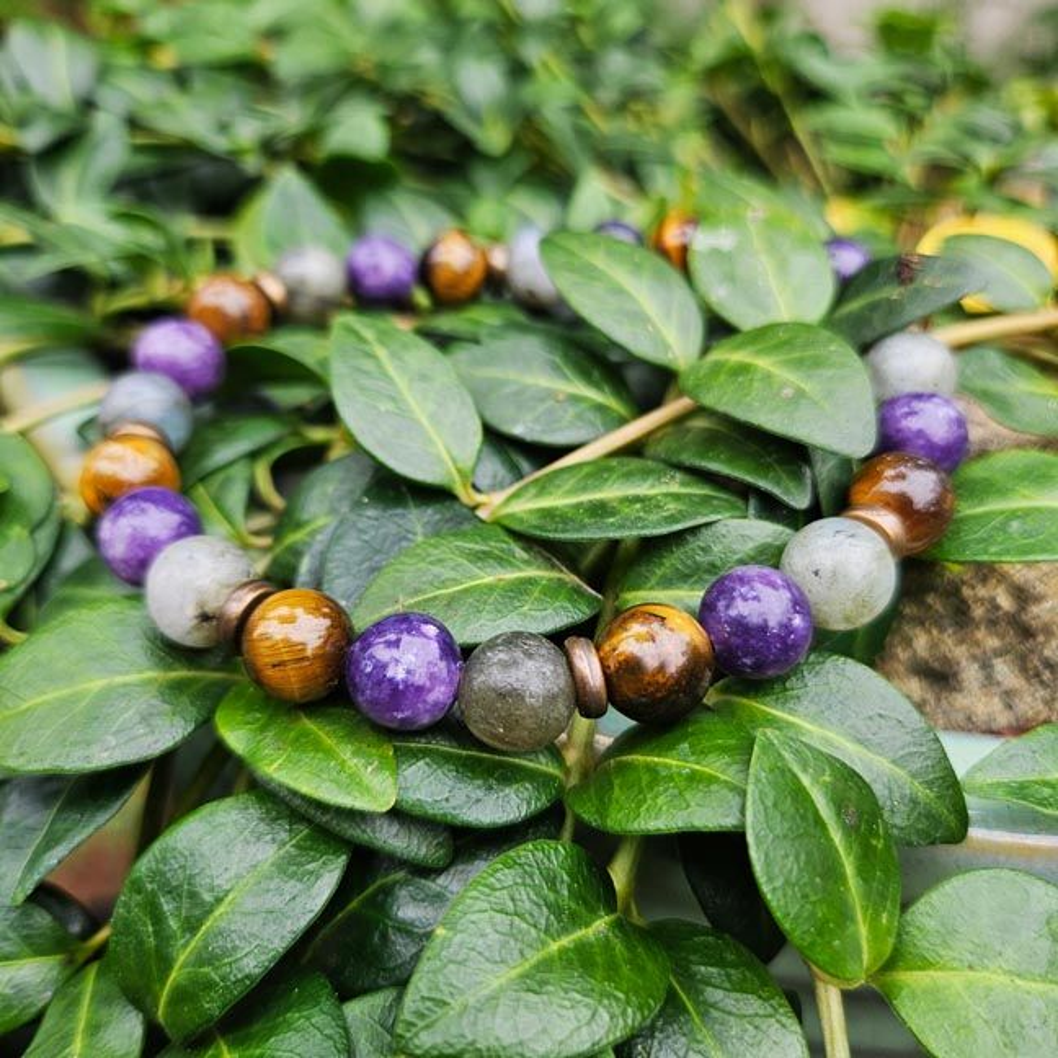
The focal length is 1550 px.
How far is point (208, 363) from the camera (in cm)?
14.6
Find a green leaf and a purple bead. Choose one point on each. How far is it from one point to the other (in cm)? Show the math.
Green leaf: pixel (825, 859), depth: about 9.9 cm
Purple bead: pixel (404, 671), depth: about 10.7 cm
Difference across the image: about 3.0 cm
Depth difference = 10.7 - 9.9 = 0.8 cm
Total distance = sqrt(difference across the image^2 + depth difference^2) = sqrt(3.0^2 + 0.8^2) = 3.1 cm
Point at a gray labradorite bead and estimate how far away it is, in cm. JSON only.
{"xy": [516, 693], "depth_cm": 10.6}
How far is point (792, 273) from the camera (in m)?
0.14
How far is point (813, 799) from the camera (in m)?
0.10
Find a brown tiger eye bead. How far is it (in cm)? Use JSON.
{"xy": [655, 663], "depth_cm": 10.8}
